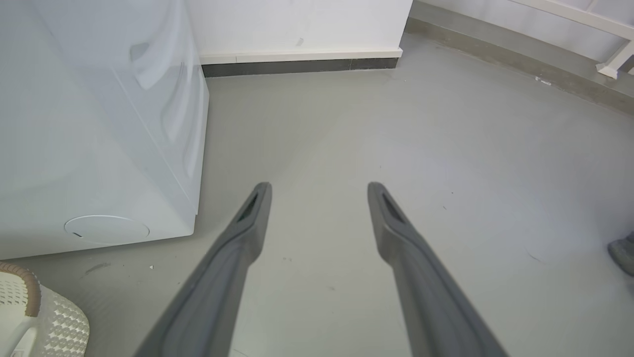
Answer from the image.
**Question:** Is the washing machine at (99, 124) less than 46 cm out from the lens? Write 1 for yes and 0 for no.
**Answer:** 1

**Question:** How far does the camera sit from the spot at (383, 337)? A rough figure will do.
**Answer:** 41 cm.

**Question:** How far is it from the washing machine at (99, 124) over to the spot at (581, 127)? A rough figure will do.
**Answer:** 131 cm.

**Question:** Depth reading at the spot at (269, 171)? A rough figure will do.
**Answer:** 62 cm.

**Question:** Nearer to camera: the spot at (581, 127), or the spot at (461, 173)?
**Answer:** The spot at (461, 173).

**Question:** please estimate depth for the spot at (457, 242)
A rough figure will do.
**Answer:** 53 cm.

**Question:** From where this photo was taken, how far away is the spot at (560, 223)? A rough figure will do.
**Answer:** 58 cm.

